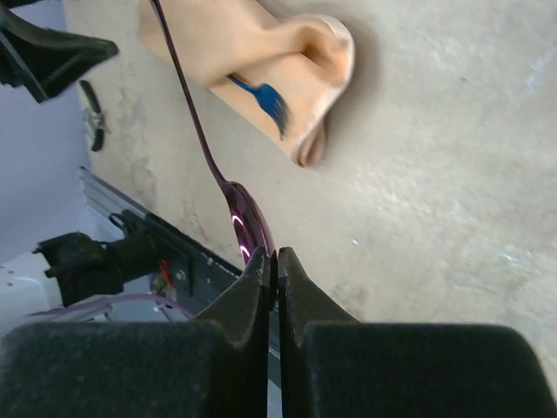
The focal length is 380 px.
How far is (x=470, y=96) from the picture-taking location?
0.697 ft

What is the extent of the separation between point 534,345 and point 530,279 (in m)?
0.043

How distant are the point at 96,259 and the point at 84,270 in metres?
0.018

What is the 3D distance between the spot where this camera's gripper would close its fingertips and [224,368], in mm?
110

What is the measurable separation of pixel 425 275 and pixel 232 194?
0.541 ft

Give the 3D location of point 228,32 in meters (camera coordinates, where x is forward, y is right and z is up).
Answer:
(0.292, -0.039, 0.136)

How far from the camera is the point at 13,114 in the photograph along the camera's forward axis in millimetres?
630

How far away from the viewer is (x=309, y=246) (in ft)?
1.115

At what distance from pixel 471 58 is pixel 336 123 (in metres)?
0.100

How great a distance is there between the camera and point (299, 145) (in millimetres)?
278

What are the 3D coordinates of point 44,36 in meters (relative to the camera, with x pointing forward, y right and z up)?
(0.288, -0.179, 0.132)

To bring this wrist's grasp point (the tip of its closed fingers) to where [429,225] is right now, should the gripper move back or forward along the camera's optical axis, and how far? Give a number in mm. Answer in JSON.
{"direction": "forward", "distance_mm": 102}

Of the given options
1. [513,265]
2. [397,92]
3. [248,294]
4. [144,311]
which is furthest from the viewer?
[144,311]

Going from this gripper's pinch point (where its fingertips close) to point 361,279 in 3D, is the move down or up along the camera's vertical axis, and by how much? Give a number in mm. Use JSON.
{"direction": "down", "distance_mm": 39}

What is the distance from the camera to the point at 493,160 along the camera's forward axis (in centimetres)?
21.3

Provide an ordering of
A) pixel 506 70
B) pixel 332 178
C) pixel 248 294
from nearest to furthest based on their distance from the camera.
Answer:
pixel 248 294 < pixel 506 70 < pixel 332 178

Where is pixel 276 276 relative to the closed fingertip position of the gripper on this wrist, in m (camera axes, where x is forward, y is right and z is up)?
(-0.036, 0.001, -0.003)

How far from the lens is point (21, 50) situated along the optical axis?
11.01 inches

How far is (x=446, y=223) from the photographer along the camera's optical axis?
0.243 metres

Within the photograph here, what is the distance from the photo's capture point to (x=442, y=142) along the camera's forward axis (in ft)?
0.757

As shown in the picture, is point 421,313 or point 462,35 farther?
point 421,313

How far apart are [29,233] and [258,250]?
740 millimetres

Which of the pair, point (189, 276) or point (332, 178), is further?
point (189, 276)

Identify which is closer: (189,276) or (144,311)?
(189,276)

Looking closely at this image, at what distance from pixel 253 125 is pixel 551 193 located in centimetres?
23.6

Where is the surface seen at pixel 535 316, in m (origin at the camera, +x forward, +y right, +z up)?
(0.218, 0.151, -0.063)

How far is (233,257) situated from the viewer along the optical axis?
1.429 feet
